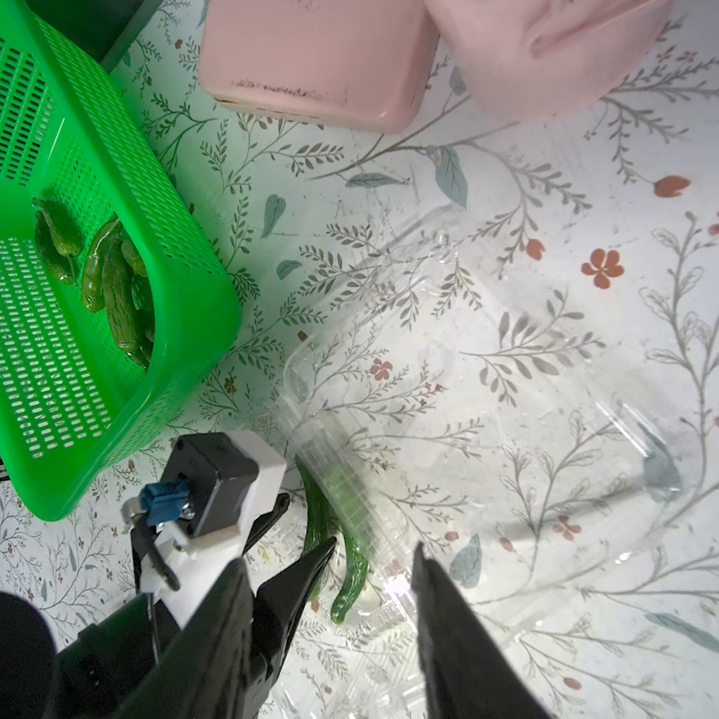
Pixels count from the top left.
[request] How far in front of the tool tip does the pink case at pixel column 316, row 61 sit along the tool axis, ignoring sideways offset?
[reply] Roughly 0.217 metres.
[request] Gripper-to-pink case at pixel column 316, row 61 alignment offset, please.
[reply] 0.014 metres left; 0.125 metres up.
